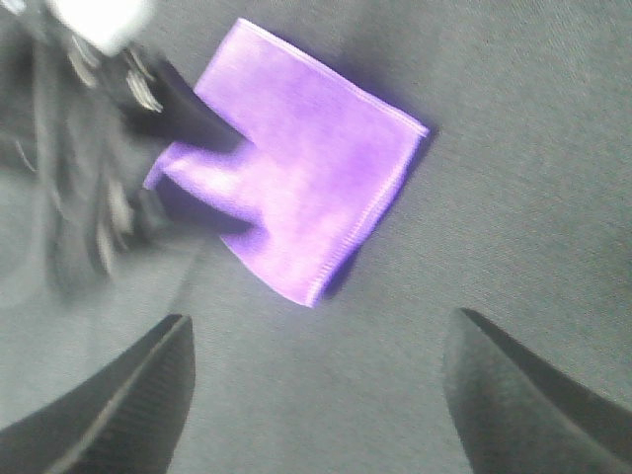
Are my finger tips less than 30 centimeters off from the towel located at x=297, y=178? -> yes
